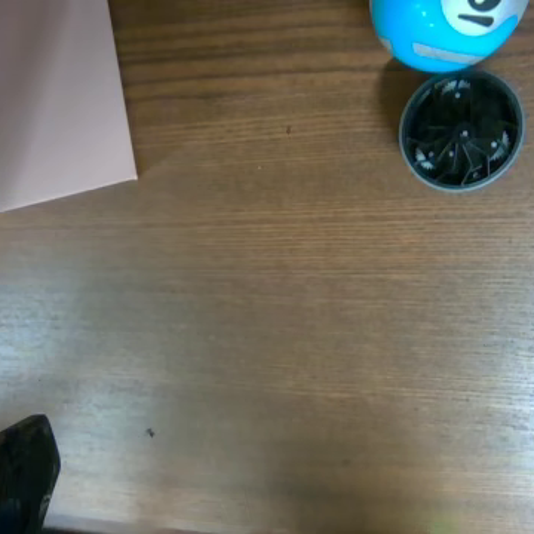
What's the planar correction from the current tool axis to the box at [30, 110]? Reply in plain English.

Go 10.6cm left and 4.8cm up.

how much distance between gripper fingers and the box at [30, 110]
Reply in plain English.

Approximately 17.6cm.

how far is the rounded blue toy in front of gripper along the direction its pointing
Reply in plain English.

12.3cm along the approach axis.

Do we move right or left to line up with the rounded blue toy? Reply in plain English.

That's right.

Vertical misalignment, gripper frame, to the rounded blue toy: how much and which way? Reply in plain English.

Should be 7.5cm up.

